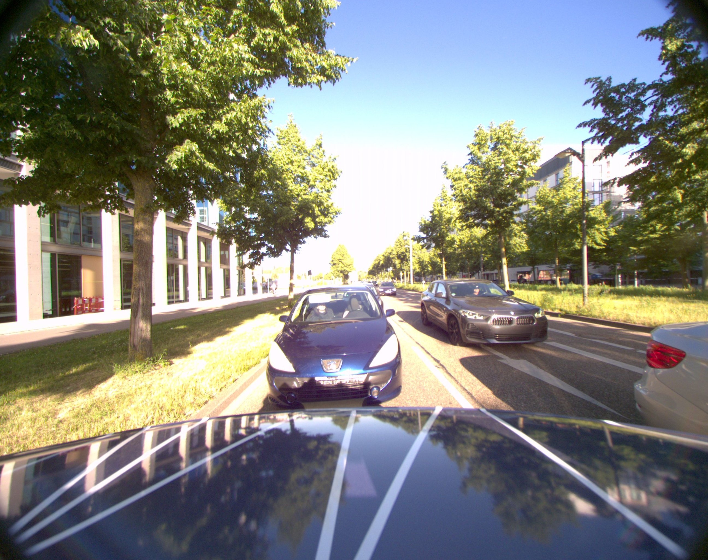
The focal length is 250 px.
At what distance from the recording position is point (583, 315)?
831 cm

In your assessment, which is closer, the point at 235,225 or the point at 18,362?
the point at 18,362

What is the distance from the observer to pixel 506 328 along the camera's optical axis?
4.91 m

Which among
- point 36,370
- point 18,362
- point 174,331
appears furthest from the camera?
point 174,331

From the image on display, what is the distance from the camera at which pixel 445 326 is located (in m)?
6.14

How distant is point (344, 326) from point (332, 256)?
4915 cm

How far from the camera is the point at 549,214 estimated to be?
2262cm

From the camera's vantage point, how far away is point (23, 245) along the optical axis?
10.9 meters

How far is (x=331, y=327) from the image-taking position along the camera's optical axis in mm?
4516

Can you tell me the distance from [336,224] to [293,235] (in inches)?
106

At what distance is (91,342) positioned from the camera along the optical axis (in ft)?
25.5

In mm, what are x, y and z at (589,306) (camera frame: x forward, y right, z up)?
(8936, 8424, -850)

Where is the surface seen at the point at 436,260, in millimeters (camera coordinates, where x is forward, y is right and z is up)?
(62903, 20442, 5495)

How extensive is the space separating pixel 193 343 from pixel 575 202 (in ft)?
103

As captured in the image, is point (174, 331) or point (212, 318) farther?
point (212, 318)

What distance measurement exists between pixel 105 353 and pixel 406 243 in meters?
40.2

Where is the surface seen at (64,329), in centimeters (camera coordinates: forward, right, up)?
(982, -1150, -183)

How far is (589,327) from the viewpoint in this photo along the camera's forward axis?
770 centimetres

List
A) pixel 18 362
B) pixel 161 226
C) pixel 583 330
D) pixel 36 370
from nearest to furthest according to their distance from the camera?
pixel 36 370 < pixel 18 362 < pixel 583 330 < pixel 161 226

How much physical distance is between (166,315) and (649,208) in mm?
30538

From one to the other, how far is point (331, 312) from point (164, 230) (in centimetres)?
1957

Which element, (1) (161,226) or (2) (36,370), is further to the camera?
(1) (161,226)

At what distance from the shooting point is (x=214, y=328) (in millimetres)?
9172
